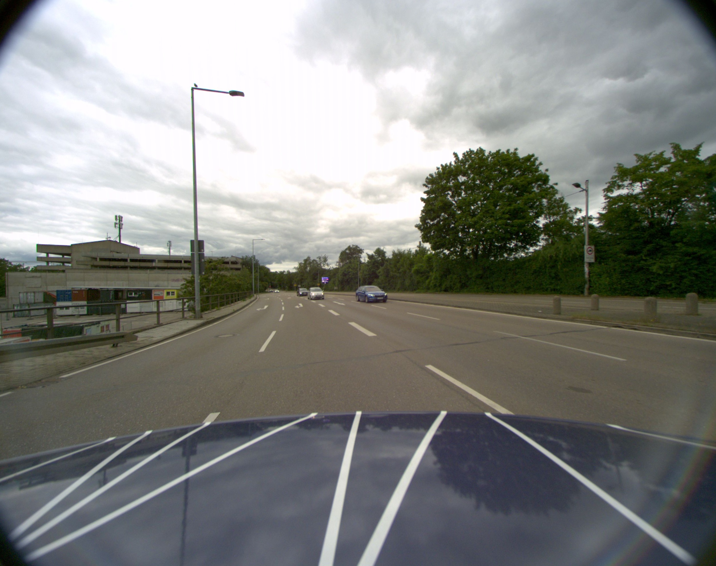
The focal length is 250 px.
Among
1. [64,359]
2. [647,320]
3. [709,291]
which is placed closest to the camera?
[64,359]

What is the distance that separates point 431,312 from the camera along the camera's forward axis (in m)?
13.9

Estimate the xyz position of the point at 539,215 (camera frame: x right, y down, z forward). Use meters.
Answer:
(15.68, -6.11, 21.87)

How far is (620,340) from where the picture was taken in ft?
21.2

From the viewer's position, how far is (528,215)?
21.6 m

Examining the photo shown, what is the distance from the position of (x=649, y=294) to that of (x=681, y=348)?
16400 mm

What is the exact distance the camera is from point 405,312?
1398 centimetres

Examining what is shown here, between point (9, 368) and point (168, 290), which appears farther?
point (168, 290)

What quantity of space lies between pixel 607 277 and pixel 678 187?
602 centimetres

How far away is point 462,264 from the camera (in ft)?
111

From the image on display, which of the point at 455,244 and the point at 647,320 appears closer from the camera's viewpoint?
the point at 647,320

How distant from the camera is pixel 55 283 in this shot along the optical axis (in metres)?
76.3

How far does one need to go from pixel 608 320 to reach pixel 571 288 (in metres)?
13.2

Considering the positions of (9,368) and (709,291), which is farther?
(709,291)

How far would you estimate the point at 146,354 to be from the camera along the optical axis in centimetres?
677

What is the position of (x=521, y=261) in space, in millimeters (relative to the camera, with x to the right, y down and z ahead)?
(14593, -2207, 22557)

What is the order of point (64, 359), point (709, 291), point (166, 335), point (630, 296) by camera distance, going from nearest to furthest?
point (64, 359) → point (166, 335) → point (709, 291) → point (630, 296)

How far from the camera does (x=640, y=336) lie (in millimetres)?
6799

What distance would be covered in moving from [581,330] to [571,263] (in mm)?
15700

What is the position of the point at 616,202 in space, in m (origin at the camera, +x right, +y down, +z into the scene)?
(17.03, -5.50, 16.69)

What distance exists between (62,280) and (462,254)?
113273mm

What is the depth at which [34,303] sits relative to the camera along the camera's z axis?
5627 centimetres

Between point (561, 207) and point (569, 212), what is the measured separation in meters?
0.82
